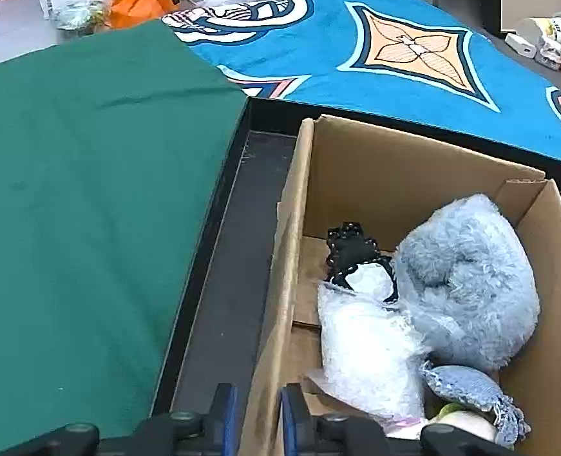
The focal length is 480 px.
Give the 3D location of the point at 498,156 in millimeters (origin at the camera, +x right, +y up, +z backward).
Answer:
(189, 65, -383)

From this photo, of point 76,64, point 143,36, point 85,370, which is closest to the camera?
point 85,370

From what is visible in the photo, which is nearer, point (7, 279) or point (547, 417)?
point (547, 417)

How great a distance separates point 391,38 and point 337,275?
1.328 feet

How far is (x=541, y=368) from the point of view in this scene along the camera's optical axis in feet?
0.73

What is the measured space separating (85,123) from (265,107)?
0.16 m

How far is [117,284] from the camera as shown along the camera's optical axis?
0.969 feet

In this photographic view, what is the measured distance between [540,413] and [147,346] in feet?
0.74

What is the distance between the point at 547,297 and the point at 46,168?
0.38 meters

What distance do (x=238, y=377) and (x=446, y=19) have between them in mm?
598

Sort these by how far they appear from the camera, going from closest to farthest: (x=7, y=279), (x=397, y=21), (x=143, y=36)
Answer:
(x=7, y=279) → (x=143, y=36) → (x=397, y=21)

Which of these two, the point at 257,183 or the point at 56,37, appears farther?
the point at 56,37

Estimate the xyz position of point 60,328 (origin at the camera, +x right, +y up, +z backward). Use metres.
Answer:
(-0.136, -0.060, -0.269)

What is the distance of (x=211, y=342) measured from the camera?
0.882 ft

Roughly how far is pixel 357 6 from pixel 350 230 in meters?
0.45

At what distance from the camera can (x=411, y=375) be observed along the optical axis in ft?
0.76

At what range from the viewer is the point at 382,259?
0.29 metres

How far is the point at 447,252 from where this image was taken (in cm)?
23.8

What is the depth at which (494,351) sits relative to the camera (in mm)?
223

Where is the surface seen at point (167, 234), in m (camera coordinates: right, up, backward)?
(-0.078, -0.004, -0.328)

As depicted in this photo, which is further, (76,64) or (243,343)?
(76,64)

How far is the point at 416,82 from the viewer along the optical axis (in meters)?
0.50

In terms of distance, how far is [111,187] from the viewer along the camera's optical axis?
35.4 centimetres
